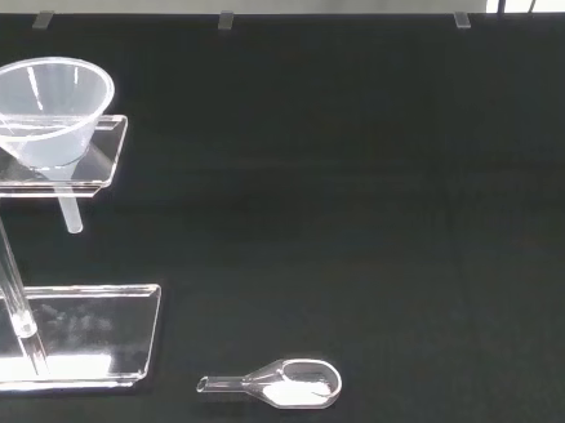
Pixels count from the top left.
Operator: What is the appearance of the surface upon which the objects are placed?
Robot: A plain, matte black surface
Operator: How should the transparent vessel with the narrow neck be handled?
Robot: Gently, as it may be fragile
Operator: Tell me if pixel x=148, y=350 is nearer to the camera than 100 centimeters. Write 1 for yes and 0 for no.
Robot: 1
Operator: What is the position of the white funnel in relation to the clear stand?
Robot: The funnel rests in the upper platform of the clear stand, with its stem extending below.
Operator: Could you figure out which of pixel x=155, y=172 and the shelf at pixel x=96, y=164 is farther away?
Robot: pixel x=155, y=172
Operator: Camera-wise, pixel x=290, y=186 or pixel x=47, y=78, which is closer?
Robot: pixel x=47, y=78
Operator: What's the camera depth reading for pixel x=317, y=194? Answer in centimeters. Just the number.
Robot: 76.9
